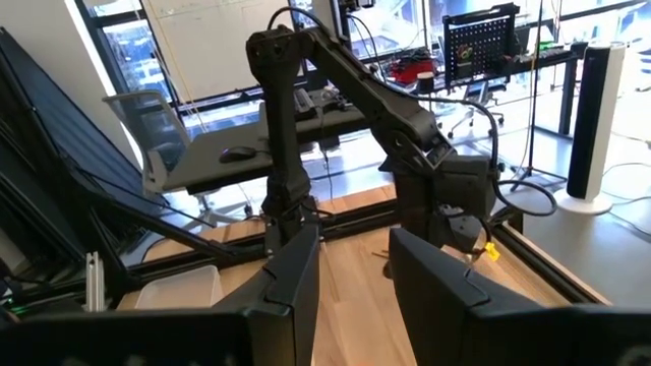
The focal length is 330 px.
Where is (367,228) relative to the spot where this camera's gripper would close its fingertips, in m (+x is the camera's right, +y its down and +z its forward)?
(0.066, 0.079, 0.597)

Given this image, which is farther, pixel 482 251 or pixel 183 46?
pixel 183 46

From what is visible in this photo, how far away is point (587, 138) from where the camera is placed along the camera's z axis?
72.66 inches

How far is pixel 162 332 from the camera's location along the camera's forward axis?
0.114ft

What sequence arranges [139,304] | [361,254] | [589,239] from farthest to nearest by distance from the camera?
[589,239]
[361,254]
[139,304]

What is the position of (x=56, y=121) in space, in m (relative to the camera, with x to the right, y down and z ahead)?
(-2.088, -0.463, 2.466)

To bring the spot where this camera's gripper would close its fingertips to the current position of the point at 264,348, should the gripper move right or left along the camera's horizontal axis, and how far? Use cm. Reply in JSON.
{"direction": "left", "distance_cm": 1.9}

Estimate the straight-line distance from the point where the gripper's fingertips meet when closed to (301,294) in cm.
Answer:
4.8

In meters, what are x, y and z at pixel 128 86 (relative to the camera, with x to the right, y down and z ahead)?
(-1.979, -0.932, 3.176)

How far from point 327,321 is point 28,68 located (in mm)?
3236

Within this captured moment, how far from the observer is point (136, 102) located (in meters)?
2.020

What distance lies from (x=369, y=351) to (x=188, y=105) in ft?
10.144

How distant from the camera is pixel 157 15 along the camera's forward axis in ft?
8.951

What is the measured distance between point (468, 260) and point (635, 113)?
12.277 feet

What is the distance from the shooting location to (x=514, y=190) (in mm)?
2317

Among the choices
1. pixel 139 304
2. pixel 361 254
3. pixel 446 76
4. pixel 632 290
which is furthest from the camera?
pixel 446 76

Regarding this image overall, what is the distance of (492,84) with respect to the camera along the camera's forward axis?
10.664ft

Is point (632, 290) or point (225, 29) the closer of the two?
point (632, 290)

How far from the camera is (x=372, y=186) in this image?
8.900 feet

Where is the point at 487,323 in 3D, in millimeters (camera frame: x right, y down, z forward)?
(26, 23, 54)

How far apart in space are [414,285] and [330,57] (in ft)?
1.360

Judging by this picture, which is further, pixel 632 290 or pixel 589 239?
pixel 589 239

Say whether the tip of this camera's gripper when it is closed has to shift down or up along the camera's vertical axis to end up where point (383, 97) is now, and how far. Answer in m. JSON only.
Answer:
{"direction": "up", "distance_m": 0.132}

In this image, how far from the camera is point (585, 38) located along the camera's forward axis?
11.595 ft

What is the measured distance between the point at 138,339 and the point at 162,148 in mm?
2433

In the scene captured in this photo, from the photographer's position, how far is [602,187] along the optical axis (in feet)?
7.037

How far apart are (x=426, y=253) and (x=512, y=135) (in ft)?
11.797
